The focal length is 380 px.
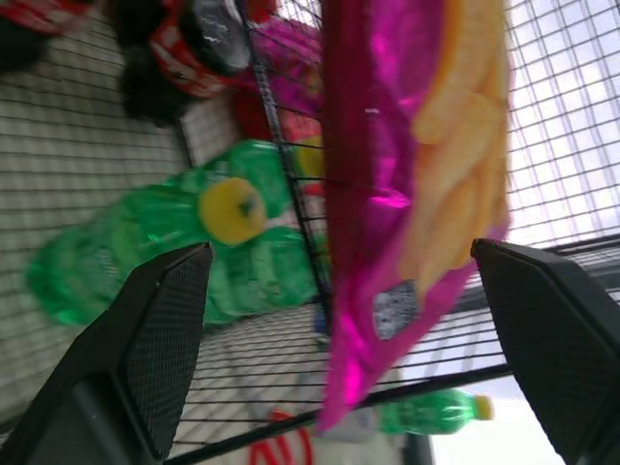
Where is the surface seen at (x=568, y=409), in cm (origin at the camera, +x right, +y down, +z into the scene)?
(4.7, 3.2, 6.7)

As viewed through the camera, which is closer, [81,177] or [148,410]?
[148,410]

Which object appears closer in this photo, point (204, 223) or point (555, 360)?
point (555, 360)

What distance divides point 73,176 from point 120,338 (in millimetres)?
244

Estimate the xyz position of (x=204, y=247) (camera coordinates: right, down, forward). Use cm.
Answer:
(-2.6, 0.4, 9.7)

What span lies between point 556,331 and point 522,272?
0.050ft

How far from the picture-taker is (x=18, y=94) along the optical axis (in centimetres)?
24.4

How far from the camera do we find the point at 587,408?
63mm

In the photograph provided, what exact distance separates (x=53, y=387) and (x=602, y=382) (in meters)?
0.08

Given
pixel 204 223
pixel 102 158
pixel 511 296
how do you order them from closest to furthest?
pixel 511 296 → pixel 204 223 → pixel 102 158

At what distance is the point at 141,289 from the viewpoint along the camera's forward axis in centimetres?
7.1

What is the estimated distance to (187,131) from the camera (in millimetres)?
364

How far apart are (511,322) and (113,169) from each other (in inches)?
11.35

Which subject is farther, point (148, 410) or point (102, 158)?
point (102, 158)

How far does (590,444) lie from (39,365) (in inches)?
9.82

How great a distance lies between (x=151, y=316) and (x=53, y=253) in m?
0.16

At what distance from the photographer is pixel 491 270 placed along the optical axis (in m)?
0.10

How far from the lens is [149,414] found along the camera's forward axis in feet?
0.21

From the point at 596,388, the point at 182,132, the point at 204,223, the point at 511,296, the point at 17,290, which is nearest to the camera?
the point at 596,388

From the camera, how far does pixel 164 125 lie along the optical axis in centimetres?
31.3

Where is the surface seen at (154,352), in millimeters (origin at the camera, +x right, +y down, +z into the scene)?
(-27, 21, 67)

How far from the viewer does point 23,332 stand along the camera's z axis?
0.690ft

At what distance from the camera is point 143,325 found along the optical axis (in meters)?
0.06
